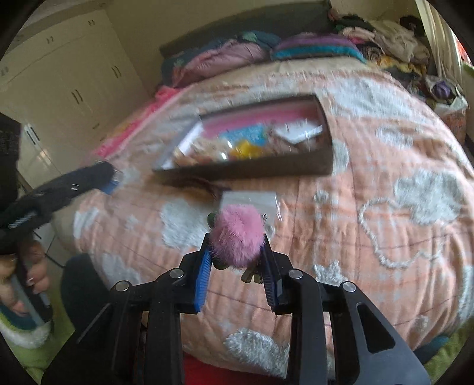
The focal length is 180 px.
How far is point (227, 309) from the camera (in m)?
0.16
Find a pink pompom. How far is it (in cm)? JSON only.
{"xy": [236, 238], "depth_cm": 9.7}
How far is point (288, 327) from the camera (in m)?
0.13
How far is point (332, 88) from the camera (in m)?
0.42
